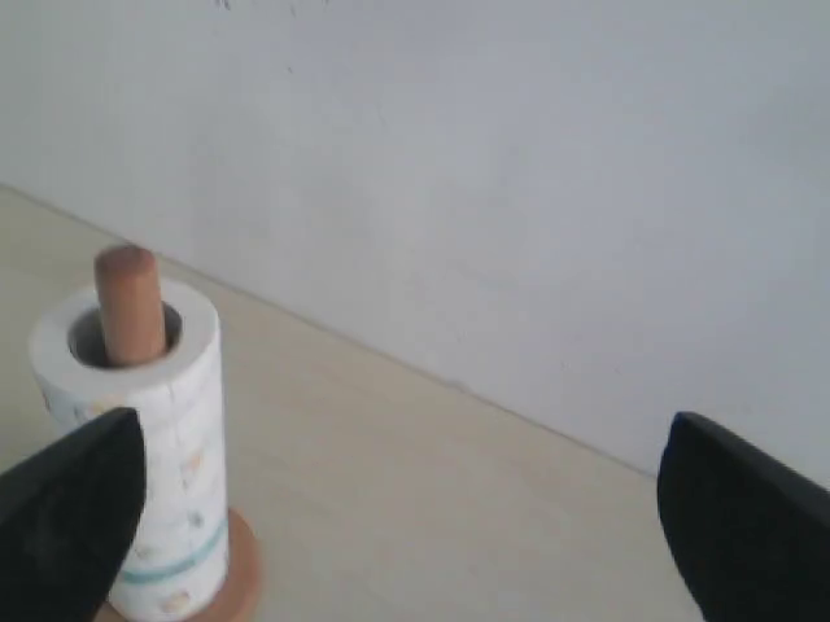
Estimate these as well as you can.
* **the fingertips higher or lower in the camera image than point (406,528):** higher
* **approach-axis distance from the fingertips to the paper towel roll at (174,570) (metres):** 0.211
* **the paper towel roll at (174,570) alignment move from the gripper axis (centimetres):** left 14.4, down 23.2
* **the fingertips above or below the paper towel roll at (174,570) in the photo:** above
